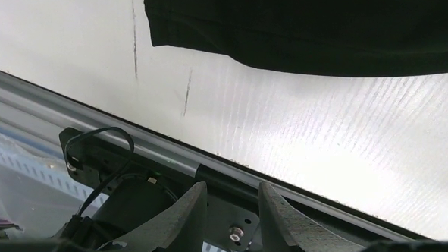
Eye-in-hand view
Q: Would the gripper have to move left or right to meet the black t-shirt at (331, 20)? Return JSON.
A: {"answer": "right"}
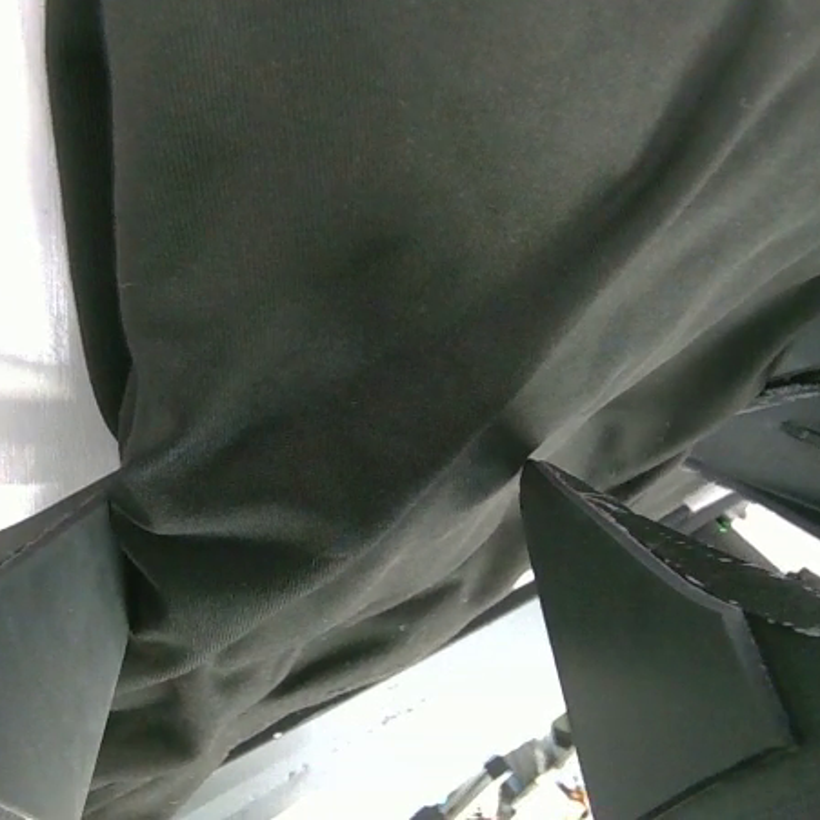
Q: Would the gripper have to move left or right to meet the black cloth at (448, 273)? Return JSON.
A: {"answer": "right"}
